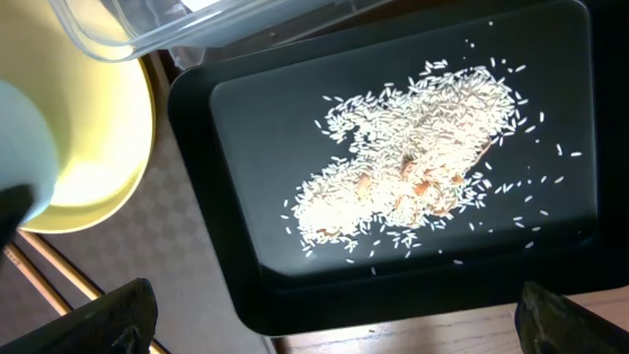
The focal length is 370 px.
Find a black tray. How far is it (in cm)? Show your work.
Pixel: (576, 28)
Endpoints: (408, 16), (451, 311)
Apparent size = √((451 - 408)² + (311 - 16)²) = 298 px
True size ≈ 19.4 cm
Distance from the camera = focal length × true size / apparent size = 370 × 19.4 / 298 = 24.1 cm
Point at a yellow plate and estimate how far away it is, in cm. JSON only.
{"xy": [90, 95], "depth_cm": 25.7}
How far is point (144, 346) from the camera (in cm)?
9.2
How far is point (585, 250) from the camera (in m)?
0.255
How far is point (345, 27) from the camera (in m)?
0.229
